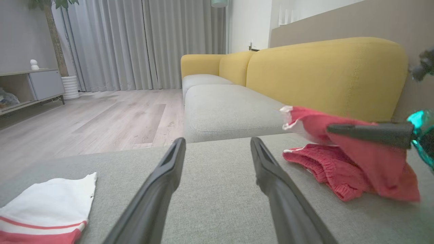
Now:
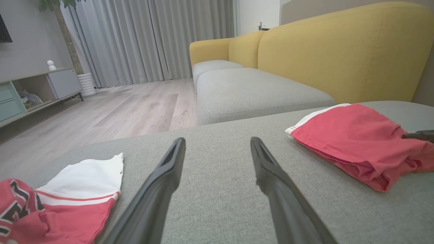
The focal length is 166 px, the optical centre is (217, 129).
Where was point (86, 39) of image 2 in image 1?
[75, 41]
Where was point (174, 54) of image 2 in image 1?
[165, 64]
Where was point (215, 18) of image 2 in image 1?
[208, 34]
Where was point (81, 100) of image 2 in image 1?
[62, 103]
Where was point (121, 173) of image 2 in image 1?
[92, 196]
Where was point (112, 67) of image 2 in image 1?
[100, 72]
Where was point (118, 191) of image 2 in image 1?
[85, 221]
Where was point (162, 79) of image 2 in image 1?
[151, 88]
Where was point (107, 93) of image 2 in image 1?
[92, 98]
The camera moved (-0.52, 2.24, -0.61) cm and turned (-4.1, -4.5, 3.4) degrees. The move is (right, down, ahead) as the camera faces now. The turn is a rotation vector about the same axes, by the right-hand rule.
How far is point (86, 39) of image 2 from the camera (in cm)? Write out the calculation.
In image 1: (75, 41)
Lens distortion: too large to triangulate
Estimated depth: about 297.0 cm
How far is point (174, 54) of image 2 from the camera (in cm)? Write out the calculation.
In image 1: (165, 64)
Lens distortion: small
Without the rotation = (165, 64) rotated by (4.1, 4.5, -3.4) degrees = (174, 54)
Shift in x = 174 - 174 = 0 px, too small to triangulate
Estimated depth: about 332.7 cm
